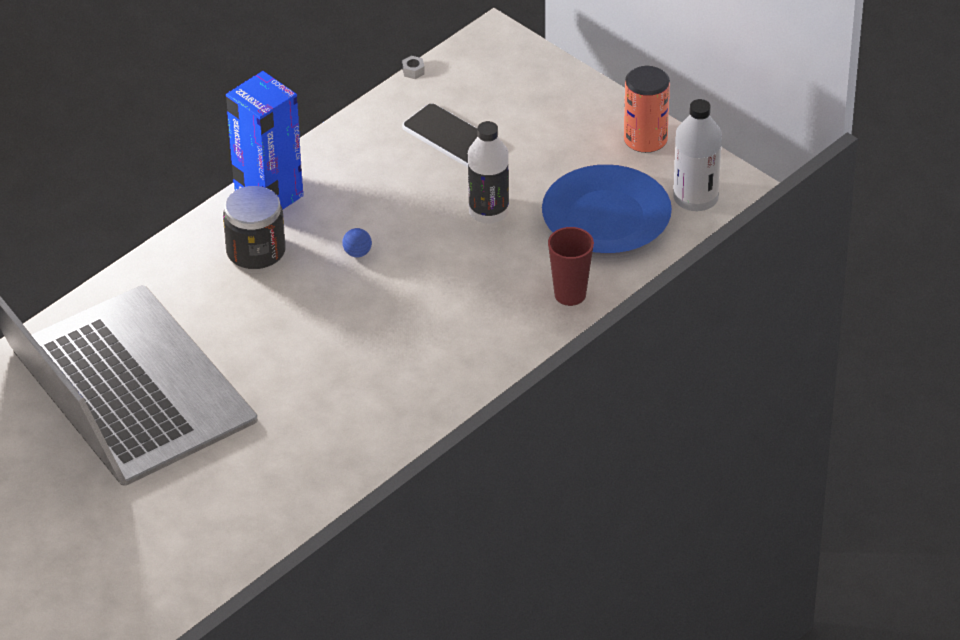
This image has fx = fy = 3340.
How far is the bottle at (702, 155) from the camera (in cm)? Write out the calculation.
Real size ≈ 6.7 cm
Edge pixels: (675, 154), (720, 156)
Size in the image = sqrt((720 - 675)^2 + (156 - 154)^2) = 45 px
Distance from the camera = focal length * real size / size in the image = 3340 * 6.7 / 45 = 497.3 cm
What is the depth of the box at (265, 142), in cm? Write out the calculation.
Real size ≈ 16.9 cm
Edge pixels: (259, 73), (269, 188)
Size in the image = sqrt((269 - 259)^2 + (188 - 73)^2) = 115 px
Distance from the camera = focal length * real size / size in the image = 3340 * 16.9 / 115 = 490.8 cm
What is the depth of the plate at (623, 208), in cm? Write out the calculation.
Real size ≈ 18.9 cm
Edge pixels: (542, 208), (671, 208)
Size in the image = 671 - 542 = 129 px
Distance from the camera = focal length * real size / size in the image = 3340 * 18.9 / 129 = 489.3 cm
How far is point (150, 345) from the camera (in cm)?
471.1
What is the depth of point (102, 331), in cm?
473.0
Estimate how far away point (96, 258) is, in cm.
620.2
